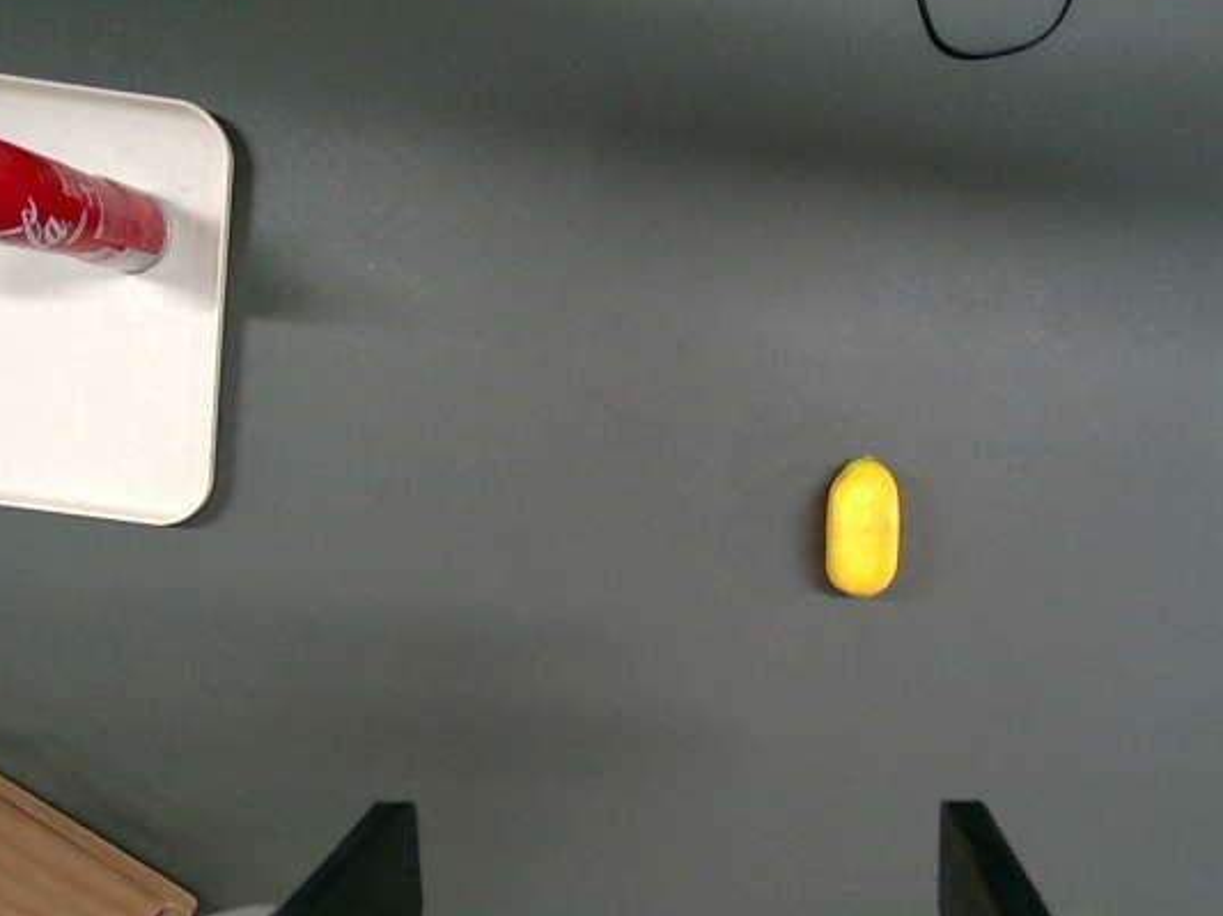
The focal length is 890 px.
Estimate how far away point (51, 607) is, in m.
0.582
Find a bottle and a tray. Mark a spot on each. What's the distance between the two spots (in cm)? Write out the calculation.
Bottle: pixel (72, 205), depth ~ 47.7 cm
Tray: pixel (95, 400), depth ~ 56.6 cm
Offset in the image plane ~ 10.8 cm
Depth offset = 56.6 - 47.7 = 8.9 cm
Straight-line distance = sqrt(offset in the image plane**2 + depth offset**2) = sqrt(10.8**2 + 8.9**2) = 14.0 cm
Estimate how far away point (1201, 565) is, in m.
0.589
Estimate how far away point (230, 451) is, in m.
0.572
